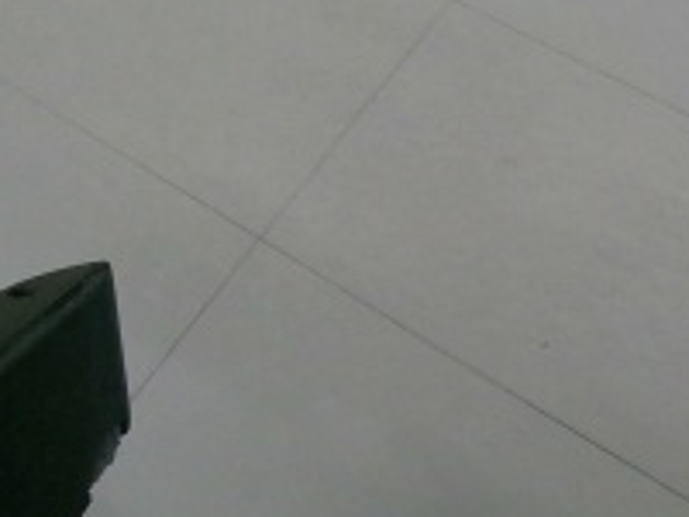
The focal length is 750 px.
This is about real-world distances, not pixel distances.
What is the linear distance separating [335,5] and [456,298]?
0.097m

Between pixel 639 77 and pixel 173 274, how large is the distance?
137 millimetres

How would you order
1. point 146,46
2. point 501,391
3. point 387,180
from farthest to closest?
point 146,46 > point 387,180 > point 501,391

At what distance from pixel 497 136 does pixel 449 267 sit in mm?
41

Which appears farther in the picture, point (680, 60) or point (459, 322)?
point (680, 60)

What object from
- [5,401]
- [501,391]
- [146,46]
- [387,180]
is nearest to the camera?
[5,401]

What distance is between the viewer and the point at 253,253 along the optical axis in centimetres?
19.1

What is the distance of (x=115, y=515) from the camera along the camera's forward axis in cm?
16.8

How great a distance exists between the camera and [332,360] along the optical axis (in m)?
0.178

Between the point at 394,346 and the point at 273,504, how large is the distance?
0.145 feet

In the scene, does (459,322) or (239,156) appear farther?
(239,156)

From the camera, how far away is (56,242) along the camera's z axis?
19.5cm

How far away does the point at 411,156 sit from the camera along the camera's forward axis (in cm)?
19.8

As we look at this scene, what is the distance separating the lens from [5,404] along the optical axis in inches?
2.83

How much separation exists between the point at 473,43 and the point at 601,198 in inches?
2.33

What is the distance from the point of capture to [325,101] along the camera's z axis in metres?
0.207

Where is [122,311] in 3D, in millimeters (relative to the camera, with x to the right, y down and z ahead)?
(-53, 13, 186)

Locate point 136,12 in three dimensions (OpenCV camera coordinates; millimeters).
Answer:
(-60, -72, 224)

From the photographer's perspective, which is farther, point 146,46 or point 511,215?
point 146,46

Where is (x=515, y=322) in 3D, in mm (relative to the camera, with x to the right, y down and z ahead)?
(41, 15, 178)

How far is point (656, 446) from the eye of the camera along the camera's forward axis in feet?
0.537

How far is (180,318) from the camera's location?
0.185m

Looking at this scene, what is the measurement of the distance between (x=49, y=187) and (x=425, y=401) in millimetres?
112
